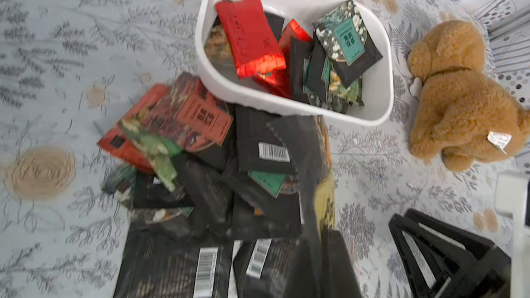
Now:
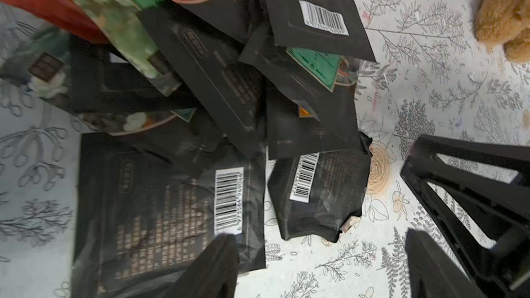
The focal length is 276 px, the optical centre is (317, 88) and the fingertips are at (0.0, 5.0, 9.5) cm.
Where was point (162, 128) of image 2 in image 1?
[172, 219]
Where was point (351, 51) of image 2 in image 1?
[291, 171]
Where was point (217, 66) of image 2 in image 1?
[206, 183]
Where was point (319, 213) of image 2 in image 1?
[270, 288]
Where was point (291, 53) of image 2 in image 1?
[250, 174]
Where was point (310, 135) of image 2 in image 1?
[262, 226]
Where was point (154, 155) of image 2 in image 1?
[166, 236]
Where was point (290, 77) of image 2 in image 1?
[248, 189]
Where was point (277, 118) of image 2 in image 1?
[239, 214]
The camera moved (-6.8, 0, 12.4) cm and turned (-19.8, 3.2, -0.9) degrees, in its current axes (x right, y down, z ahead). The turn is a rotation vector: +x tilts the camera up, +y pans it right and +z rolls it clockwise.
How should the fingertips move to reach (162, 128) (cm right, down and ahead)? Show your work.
Same point in image 1: (172, 219)
Lens distortion: small, but non-square pixels can throw off triangulation
Depth by eye ≈ 13.7 cm
Right of the camera ≈ -7.7 cm
Down from the camera ≈ 1.8 cm
From the fingertips = (right, down, depth) - fingertips = (-7.7, 1.8, 13.7) - (0.0, 5.0, 9.5) = (-7.7, -3.2, 4.2) cm
If I closed now, would that point be between the fingertips? no
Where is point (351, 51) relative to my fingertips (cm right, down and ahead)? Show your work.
Same point in image 1: (291, 171)
Lens distortion: small
Corrected for the turn = (291, 171) rotated by (19.8, -3.2, 0.9) degrees = (276, 73)
Shift in x = 276 - 351 = -75 px
Pixels from centre = 276 - 317 = -41 px
Depth = (focal length · move right - pixels from centre · move ahead) / shift = (276 · (-6.8) - (-41) · 12.4) / (-75) = (-1876.8 - (-508.4)) / (-75) = -1368.4 / (-75) = 18.2 cm
Right of the camera ≈ 2.3 cm
Down from the camera ≈ -2.3 cm
From the fingertips = (right, down, depth) - fingertips = (2.3, -2.3, 18.2) - (0.0, 5.0, 9.5) = (2.3, -7.3, 8.7) cm
If I closed now, would that point be between the fingertips? no
